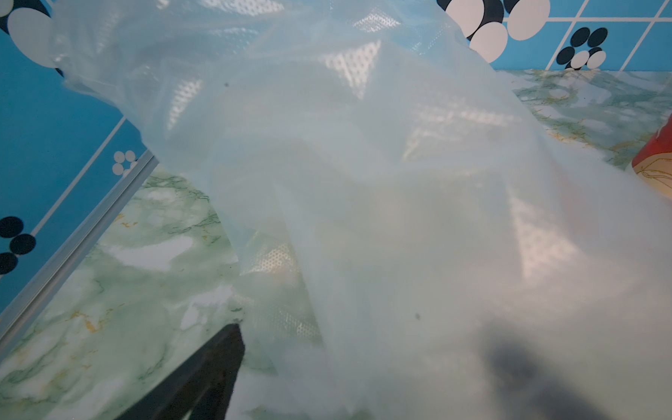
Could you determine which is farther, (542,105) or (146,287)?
(542,105)

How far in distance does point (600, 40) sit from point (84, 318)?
66.1 cm

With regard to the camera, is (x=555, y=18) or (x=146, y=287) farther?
(x=555, y=18)

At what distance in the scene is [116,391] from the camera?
0.17 metres

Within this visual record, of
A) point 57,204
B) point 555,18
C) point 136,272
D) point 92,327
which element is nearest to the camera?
point 92,327

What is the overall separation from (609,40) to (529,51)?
114mm

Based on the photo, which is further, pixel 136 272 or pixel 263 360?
pixel 136 272

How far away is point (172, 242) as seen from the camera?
0.22 metres

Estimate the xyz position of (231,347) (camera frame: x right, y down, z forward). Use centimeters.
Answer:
(-3.6, 4.6, 9.6)

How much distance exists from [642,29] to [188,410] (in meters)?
0.62

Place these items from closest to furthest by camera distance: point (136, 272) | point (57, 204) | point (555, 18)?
point (136, 272), point (57, 204), point (555, 18)

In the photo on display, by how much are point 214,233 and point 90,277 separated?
9.0 cm

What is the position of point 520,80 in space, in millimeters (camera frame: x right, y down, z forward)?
(279, -183, 351)

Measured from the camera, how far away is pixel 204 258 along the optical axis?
21.1 centimetres

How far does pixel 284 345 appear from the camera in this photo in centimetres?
17.1

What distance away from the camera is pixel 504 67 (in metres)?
0.37

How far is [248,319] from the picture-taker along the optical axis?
181 mm

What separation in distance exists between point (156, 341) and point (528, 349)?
0.781ft

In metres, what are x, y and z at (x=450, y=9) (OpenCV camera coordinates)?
(0.163, -0.267, 0.331)

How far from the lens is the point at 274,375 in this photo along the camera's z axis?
16.2 cm

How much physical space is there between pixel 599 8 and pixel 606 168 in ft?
0.83

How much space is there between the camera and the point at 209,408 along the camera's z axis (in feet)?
0.29

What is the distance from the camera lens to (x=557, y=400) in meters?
0.06
